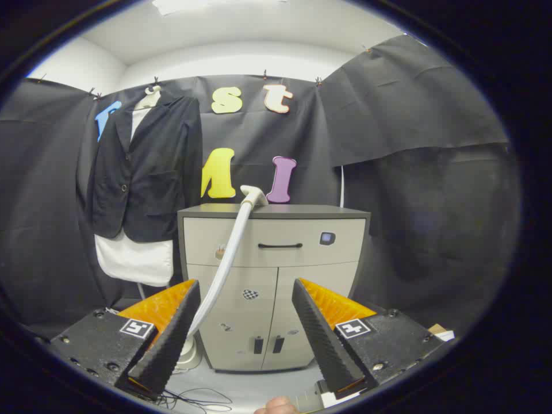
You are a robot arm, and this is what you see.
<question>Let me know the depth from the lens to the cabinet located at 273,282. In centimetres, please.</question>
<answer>49.7 centimetres</answer>
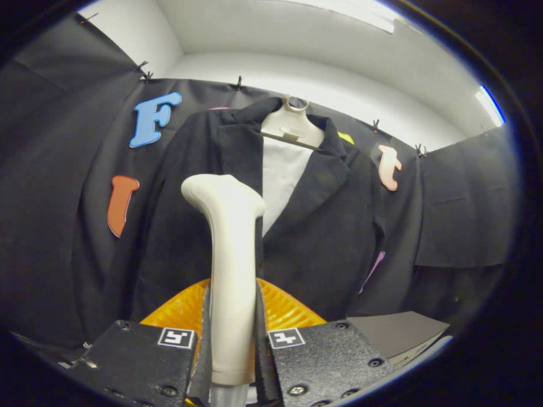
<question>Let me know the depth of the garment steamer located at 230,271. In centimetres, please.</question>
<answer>11.2 centimetres</answer>
